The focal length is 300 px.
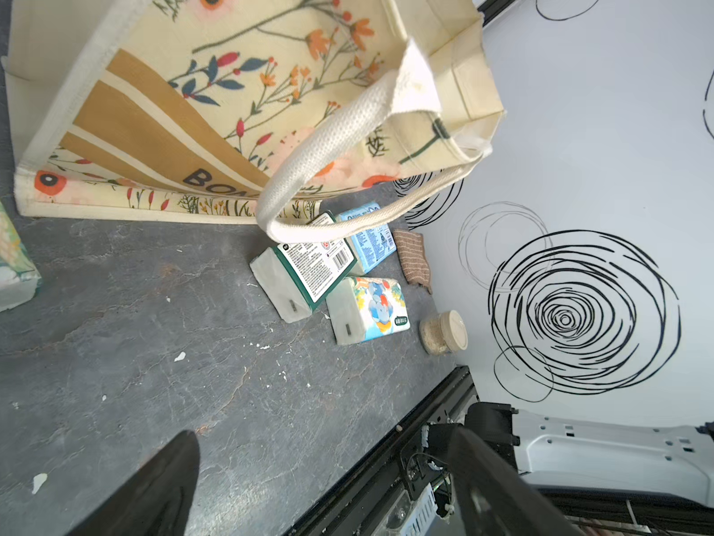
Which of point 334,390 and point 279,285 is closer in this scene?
point 279,285

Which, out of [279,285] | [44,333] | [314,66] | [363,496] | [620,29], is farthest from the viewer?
[620,29]

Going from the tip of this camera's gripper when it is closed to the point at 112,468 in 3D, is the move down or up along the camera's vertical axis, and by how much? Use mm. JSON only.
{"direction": "down", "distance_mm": 92}

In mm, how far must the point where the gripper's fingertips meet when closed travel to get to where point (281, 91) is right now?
162

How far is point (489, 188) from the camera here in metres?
0.76

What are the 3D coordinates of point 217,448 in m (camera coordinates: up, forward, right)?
(-0.162, 0.272, -0.135)

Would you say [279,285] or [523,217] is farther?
[523,217]

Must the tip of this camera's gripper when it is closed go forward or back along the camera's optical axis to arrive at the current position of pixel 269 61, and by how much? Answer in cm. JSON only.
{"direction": "forward", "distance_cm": 5.5}

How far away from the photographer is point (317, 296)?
0.36m

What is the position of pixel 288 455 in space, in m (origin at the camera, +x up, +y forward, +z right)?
(-0.198, 0.329, -0.079)

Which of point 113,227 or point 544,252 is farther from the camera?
point 544,252

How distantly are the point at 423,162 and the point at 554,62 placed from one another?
0.70 metres

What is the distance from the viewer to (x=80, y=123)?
0.17 metres

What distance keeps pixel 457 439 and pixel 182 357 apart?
26.9 cm

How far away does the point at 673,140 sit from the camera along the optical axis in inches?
23.26

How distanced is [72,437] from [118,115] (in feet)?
0.70

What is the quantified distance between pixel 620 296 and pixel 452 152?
64.5 cm

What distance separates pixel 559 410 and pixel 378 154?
0.75 m

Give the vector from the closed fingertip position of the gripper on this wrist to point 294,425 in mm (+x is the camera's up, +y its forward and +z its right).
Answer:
(-124, 254, -65)

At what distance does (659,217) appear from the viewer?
602 millimetres

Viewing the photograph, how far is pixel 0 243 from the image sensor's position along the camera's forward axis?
0.525ft

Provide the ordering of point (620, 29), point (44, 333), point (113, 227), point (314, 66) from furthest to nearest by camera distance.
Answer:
point (620, 29)
point (113, 227)
point (44, 333)
point (314, 66)

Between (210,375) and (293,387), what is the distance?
109mm

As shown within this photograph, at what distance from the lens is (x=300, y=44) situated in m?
0.14

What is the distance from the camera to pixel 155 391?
246 millimetres

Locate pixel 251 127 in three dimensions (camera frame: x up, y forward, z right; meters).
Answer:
(0.082, 0.181, -0.067)

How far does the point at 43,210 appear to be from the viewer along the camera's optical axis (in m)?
0.22
